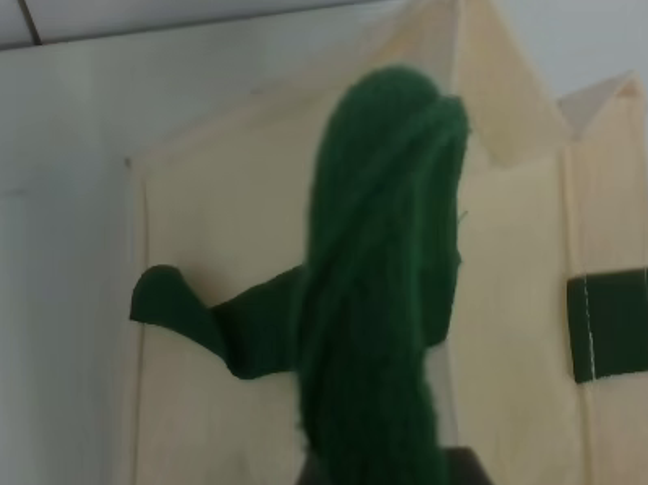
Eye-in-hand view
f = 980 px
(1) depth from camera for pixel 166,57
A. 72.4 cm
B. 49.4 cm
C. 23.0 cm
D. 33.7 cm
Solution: B
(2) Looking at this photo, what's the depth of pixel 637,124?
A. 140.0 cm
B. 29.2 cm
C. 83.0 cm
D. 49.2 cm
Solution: D
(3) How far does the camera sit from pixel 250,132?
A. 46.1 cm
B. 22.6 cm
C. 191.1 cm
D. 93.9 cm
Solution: A
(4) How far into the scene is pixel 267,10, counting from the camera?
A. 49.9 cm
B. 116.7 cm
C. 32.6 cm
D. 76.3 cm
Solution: A
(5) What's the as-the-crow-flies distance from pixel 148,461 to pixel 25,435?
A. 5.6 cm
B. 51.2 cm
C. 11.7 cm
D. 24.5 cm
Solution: A
